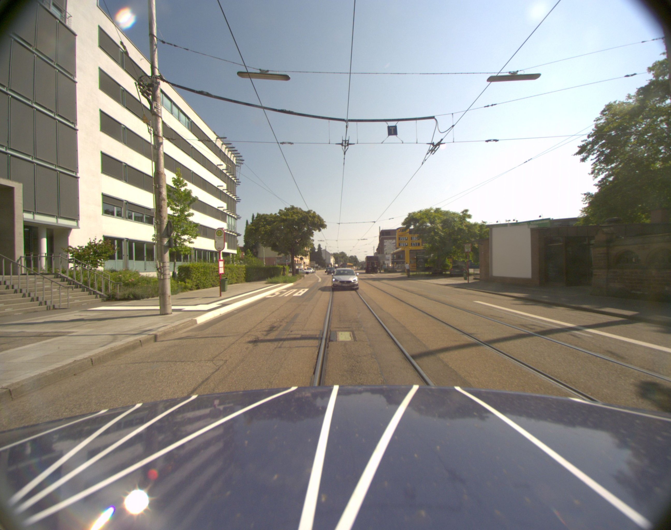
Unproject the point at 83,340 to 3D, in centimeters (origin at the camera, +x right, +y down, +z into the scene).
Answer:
(-609, 174, 566)

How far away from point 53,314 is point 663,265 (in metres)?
21.3

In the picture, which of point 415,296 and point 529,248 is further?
point 529,248

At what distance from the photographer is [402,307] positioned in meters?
9.29

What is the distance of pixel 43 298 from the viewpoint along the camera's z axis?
900 centimetres

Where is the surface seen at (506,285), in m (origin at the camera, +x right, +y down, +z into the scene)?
(11.24, 1.20, 15.59)

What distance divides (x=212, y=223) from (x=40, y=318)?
26.9 meters

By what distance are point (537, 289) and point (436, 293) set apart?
5.33 m

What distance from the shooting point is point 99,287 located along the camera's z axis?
11.3 m

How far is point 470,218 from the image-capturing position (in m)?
29.5

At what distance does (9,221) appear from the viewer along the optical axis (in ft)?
35.1

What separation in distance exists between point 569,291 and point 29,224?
28.4 metres

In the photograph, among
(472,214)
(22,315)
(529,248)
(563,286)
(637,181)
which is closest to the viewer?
(22,315)

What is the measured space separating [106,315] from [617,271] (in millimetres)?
18981

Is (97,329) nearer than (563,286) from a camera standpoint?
Yes

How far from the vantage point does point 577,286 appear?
12502mm

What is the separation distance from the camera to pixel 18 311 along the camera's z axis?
8069mm

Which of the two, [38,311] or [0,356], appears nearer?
[0,356]

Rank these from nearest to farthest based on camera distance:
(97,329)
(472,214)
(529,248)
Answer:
(97,329) < (529,248) < (472,214)

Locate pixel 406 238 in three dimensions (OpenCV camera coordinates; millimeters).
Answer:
(11813, -4982, 39869)

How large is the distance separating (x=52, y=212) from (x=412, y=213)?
33.1 metres

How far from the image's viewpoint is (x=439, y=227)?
26688mm

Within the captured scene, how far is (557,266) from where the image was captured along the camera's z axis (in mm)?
12991
